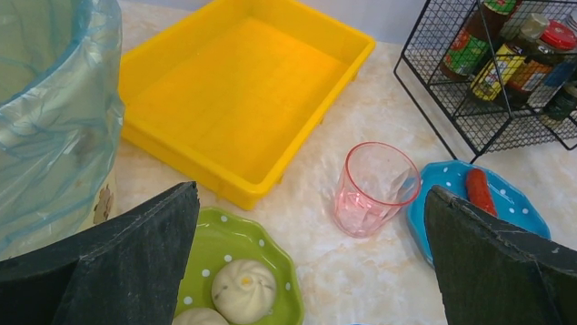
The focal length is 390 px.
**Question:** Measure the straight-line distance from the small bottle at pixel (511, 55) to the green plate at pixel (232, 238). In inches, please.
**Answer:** 18.2

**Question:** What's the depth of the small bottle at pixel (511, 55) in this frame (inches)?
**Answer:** 22.1

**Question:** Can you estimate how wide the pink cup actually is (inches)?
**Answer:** 4.1

